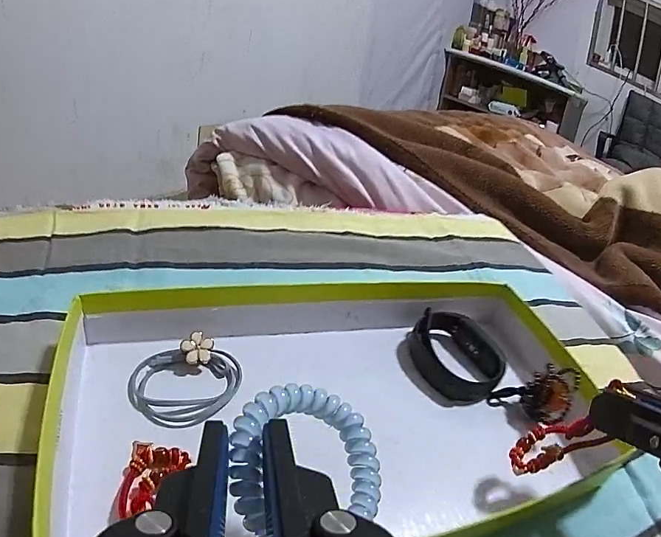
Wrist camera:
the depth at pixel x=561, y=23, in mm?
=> Approx. 2083 mm.
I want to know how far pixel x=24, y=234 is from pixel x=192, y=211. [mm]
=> Approx. 146 mm.
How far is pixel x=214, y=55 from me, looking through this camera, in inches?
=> Approx. 49.6 in.
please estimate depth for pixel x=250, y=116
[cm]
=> Approx. 147.9 cm.
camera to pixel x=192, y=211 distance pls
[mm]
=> Approx. 377 mm.
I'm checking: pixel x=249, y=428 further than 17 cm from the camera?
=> No.
